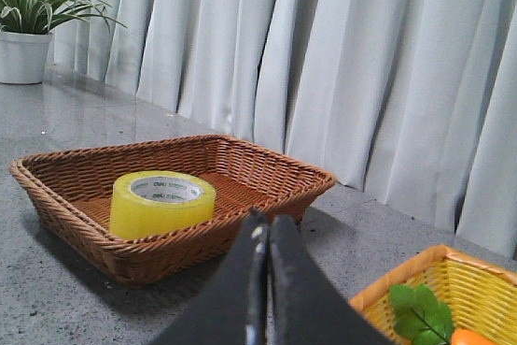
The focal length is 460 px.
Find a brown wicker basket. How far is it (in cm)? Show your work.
Location: (66, 184)
Edge pixels: (44, 225), (322, 193)
Size in the image = sqrt((322 - 44)^2 + (225 - 193)^2) = 280 px
Actual size ≈ 31.6 cm
Distance from the camera = focal length * actual size / size in the image = 460 * 31.6 / 280 = 51.9 cm
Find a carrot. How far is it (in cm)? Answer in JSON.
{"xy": [468, 343], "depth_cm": 35.3}
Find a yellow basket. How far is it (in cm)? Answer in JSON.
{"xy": [512, 309], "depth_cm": 41.0}
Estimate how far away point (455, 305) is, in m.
0.433
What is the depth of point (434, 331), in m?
0.373
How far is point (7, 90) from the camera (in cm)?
108.0
